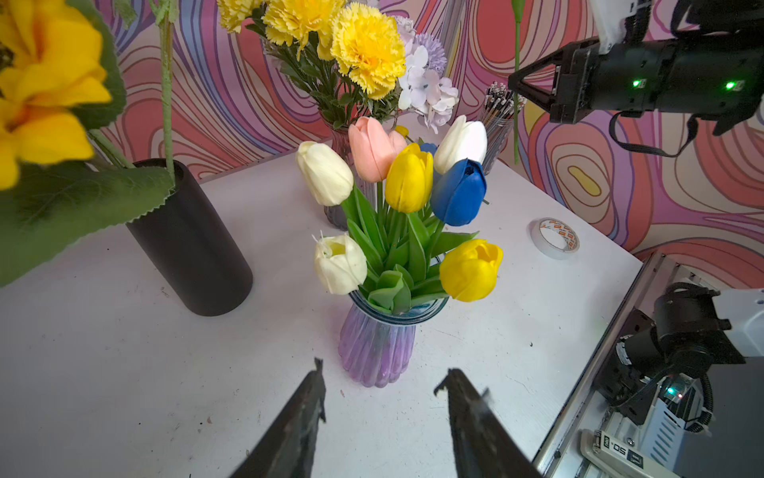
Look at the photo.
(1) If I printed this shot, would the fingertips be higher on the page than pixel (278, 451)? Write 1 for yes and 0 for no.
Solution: 1.
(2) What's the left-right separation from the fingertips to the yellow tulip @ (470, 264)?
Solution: Compared with the fingertips, the yellow tulip @ (470, 264) sits off to the side by 5.0 centimetres right.
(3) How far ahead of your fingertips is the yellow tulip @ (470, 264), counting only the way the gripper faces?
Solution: The forward distance from the fingertips along the tool axis to the yellow tulip @ (470, 264) is 6.9 centimetres.
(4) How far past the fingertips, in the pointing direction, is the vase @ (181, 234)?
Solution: Ignoring sideways offset, the vase @ (181, 234) is ahead of the fingertips along the gripper's axis by 19.6 centimetres.
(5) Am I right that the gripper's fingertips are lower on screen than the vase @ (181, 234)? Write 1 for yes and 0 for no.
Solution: 1.
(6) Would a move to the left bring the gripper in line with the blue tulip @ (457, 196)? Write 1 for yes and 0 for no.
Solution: 0
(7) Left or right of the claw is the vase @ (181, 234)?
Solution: The vase @ (181, 234) is positioned to the gripper's left.
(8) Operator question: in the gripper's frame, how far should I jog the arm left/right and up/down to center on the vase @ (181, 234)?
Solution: To center the vase @ (181, 234) on the tool axis, the gripper moves 22.0 centimetres left and 4.3 centimetres down.
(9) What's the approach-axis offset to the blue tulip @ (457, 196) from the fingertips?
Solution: Looking down the gripper's axis, the fingertips are behind the blue tulip @ (457, 196) by 9.5 centimetres.
